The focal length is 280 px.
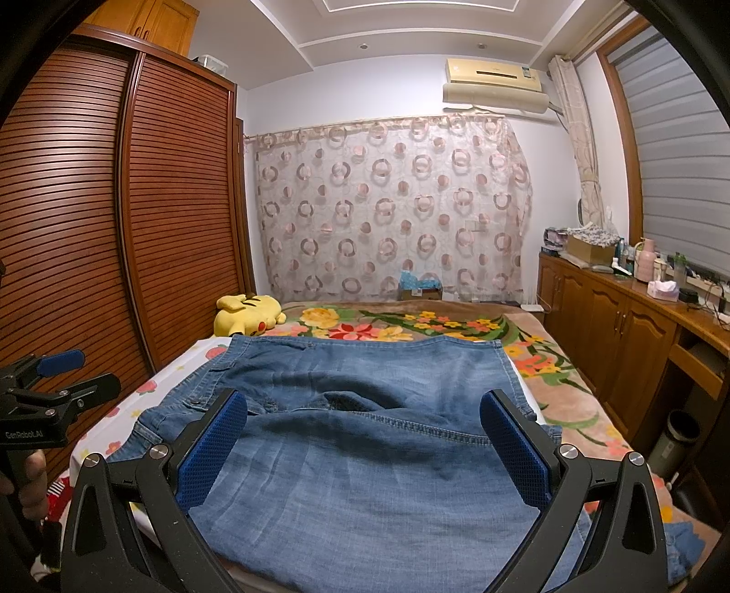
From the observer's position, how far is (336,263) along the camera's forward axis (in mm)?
2255

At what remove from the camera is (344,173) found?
6.642ft

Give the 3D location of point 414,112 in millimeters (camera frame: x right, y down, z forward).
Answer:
(395, -1514, 1732)

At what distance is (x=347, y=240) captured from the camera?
7.171ft

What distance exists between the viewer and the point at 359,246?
217.4 cm

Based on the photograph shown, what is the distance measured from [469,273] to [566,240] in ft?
2.504

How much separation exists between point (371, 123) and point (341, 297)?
1.420 metres

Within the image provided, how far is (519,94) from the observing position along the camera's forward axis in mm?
1360

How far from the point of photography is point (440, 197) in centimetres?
191.4

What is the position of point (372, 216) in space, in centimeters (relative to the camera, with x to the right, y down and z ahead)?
(8.0, -74.8, 208.4)

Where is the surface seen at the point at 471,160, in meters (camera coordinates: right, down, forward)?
(0.786, -1.118, 1.757)

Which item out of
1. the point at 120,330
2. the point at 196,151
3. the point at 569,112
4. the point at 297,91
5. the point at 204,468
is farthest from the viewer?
the point at 297,91

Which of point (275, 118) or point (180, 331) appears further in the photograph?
point (275, 118)

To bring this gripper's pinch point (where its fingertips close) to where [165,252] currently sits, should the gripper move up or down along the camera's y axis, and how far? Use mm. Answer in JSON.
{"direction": "up", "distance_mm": 294}

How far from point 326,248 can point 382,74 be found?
153.2cm

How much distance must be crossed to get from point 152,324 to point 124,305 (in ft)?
0.465

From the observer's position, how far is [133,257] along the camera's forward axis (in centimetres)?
79.7

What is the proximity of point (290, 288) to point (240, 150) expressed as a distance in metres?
1.272

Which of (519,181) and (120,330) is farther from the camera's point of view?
(519,181)

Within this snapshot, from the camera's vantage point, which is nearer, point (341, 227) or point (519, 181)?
point (519, 181)

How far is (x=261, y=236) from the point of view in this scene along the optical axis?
236.8cm

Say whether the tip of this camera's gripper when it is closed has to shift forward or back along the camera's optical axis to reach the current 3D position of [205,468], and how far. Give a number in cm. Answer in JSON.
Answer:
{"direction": "back", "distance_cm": 5.2}

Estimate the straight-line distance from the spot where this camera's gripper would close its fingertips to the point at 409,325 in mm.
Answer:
1100

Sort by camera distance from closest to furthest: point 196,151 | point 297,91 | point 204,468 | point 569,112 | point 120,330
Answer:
point 204,468, point 120,330, point 196,151, point 569,112, point 297,91

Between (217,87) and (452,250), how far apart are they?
74.58 inches

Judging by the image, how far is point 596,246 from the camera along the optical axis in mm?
1145

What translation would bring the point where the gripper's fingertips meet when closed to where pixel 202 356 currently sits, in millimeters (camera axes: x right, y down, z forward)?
(-275, 33, 311)
